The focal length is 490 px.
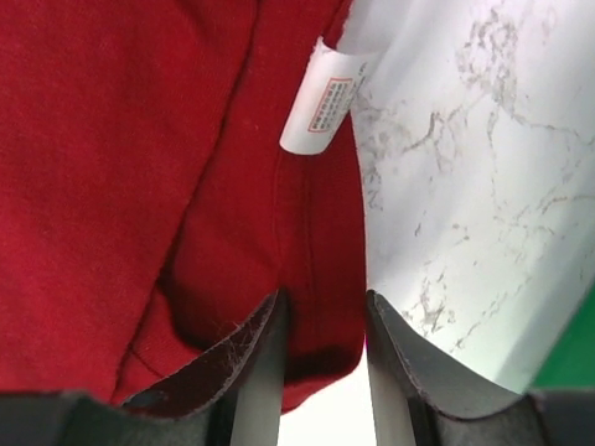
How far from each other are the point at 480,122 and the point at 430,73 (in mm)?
22

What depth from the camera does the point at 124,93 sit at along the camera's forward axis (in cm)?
12.2

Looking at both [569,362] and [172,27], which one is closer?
[172,27]

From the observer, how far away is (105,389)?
15.6 cm

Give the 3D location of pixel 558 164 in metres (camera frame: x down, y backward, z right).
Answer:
(-0.019, -0.149, 0.083)

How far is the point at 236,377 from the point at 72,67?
0.08 meters

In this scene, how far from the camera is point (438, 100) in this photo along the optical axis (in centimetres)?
13.5

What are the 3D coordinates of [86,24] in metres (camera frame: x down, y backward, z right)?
(-0.045, -0.113, -0.047)

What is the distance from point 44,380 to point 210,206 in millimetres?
77

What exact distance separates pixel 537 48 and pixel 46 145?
0.436ft

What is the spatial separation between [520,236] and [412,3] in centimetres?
8.4

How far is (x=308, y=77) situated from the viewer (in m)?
0.12

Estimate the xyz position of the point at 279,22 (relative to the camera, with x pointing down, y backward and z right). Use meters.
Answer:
(-0.049, -0.120, -0.004)

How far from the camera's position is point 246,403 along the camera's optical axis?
80mm

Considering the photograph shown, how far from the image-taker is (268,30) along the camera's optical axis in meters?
0.12

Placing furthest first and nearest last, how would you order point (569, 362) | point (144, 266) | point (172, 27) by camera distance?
point (569, 362), point (144, 266), point (172, 27)

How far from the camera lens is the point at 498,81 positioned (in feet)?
0.44

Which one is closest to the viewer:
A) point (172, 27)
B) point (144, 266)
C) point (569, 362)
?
point (172, 27)

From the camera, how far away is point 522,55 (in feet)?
0.43

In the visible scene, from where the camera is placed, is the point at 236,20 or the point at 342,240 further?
the point at 342,240

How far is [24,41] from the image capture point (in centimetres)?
11.3

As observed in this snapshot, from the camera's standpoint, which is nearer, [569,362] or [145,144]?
[145,144]

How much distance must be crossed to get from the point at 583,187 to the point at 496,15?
0.07 metres
